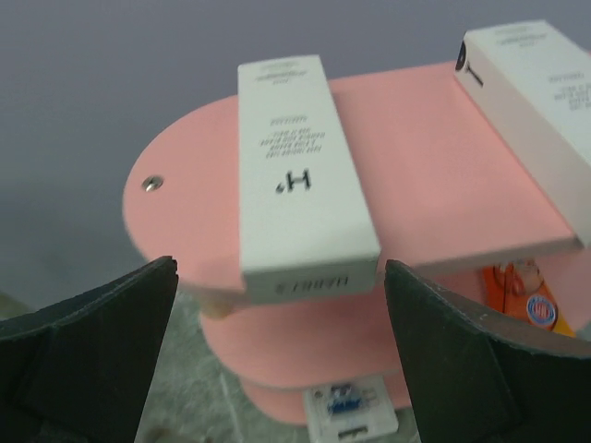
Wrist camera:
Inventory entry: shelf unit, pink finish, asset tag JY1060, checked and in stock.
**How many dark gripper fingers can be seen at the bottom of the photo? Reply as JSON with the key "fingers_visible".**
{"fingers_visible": 2}

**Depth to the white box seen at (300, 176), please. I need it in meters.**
Roughly 0.173 m from the viewpoint.

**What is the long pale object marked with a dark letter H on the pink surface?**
It is a white box with printed text on it.

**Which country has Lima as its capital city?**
Lima is the capital city of Peru.

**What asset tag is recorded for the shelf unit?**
JY1060

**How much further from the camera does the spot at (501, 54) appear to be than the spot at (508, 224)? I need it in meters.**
By about 0.044 m.

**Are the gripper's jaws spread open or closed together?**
The gripper's jaws are spread open.

